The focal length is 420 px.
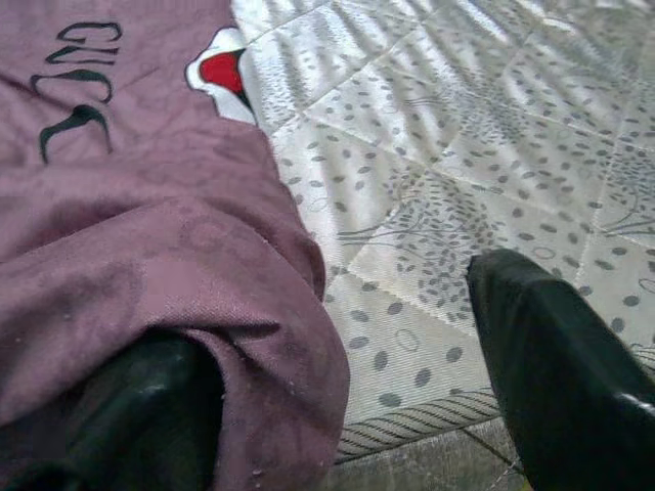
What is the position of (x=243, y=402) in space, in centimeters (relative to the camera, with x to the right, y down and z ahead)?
(-1.4, 2.7, 6.9)

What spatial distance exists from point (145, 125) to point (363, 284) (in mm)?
141

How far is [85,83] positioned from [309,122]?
139 mm

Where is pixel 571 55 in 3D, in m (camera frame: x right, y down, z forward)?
(0.227, -0.172, 0.387)

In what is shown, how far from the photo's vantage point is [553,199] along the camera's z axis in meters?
0.25

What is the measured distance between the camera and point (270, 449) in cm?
7.6

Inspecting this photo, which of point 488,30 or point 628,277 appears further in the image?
point 488,30

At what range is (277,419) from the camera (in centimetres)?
7.7

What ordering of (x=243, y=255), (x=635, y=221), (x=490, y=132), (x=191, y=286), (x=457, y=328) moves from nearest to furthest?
1. (x=191, y=286)
2. (x=243, y=255)
3. (x=457, y=328)
4. (x=635, y=221)
5. (x=490, y=132)

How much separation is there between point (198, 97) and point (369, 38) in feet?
0.70

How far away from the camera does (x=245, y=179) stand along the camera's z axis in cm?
17.6

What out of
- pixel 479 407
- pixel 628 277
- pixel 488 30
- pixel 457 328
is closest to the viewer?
pixel 479 407

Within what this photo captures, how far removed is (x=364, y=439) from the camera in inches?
6.08

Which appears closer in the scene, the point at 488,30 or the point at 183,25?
the point at 183,25

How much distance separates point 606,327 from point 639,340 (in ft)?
0.54

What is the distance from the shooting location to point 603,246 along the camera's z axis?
22.8cm

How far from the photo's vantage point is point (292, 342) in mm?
78

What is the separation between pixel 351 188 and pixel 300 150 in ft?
0.15

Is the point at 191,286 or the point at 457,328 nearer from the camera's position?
the point at 191,286

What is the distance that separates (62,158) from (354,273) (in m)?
0.16

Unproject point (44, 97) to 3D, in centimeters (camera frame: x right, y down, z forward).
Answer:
(-16.1, -8.1, 23.7)

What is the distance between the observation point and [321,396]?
8.8cm

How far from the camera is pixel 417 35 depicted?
395 millimetres
